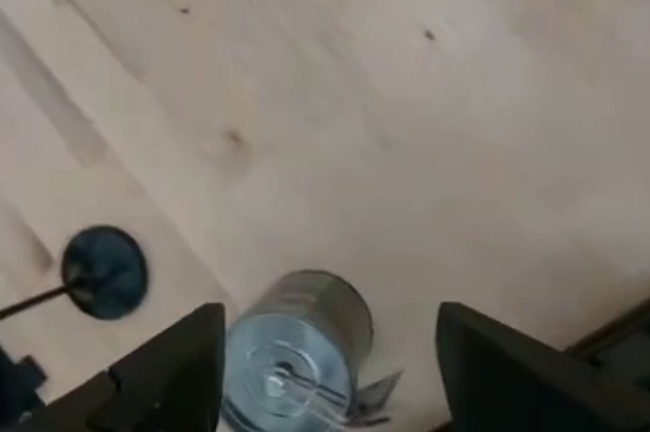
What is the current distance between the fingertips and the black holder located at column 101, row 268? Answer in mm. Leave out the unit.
310
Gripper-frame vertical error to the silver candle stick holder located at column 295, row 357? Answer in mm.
101 down
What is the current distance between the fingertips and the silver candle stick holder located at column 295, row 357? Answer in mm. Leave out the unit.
172
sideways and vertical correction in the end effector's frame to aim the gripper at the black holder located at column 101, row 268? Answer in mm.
137 left and 106 down
